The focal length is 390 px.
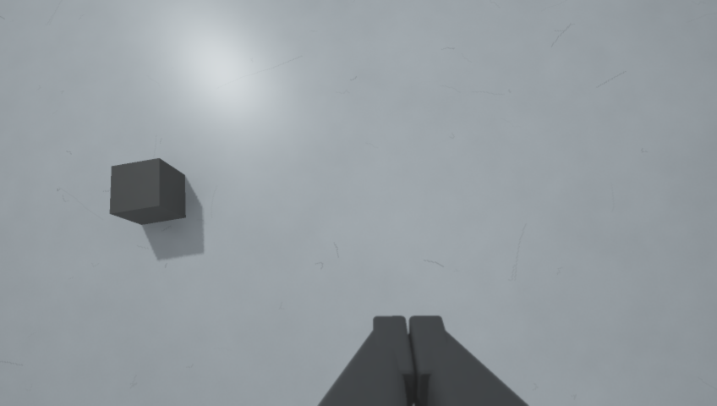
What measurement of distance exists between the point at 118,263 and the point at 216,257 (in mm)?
57

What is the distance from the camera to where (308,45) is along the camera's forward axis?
9.81 inches

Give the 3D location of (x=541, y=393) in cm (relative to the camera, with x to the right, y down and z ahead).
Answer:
(8.7, 9.0, 18.5)

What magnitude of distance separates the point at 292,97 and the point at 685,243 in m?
0.226

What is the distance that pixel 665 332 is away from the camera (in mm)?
188

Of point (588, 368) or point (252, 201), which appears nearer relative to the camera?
point (588, 368)

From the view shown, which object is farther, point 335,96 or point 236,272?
point 335,96

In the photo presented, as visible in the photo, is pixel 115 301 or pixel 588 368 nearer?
pixel 588 368

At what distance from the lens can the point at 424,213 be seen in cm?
21.3

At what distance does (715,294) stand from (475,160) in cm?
13.1

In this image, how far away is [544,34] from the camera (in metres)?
0.237

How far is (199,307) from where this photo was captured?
0.689ft

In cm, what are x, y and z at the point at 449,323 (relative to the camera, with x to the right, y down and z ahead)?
(4.6, 6.1, 19.7)

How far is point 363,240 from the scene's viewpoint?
0.212 m

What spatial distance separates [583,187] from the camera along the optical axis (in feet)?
0.688

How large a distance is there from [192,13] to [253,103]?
0.085 m

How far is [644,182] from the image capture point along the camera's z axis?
0.681 feet
